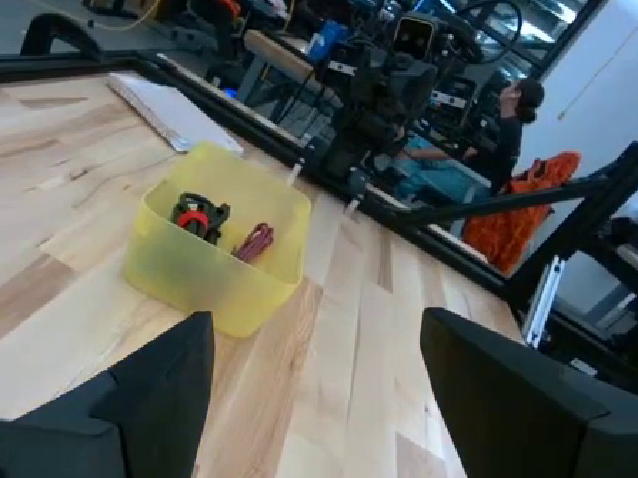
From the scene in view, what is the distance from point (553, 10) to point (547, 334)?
3935 millimetres

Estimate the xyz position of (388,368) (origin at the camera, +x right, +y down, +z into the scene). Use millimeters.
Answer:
(65, 123, 442)

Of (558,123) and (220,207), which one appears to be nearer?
(220,207)

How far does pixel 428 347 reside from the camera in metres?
0.104

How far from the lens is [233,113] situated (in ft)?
2.574

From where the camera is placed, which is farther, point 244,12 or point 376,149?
point 244,12

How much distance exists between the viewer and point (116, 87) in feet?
2.003

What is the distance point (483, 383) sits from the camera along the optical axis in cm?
8.3

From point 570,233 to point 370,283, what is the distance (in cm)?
37.8

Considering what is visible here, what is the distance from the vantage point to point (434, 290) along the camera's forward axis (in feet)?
2.188

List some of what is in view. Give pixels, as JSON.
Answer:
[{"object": "maroon cable", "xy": [254, 243]}]

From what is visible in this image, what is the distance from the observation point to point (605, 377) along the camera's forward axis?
2.710ft

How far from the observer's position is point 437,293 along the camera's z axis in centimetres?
66.4

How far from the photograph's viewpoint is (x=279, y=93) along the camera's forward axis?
9.378 feet

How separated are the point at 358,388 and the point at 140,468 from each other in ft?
1.145

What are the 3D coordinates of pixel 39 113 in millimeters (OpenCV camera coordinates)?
(-290, -131, 454)

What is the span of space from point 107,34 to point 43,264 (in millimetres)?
3994

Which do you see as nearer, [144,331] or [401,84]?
[144,331]
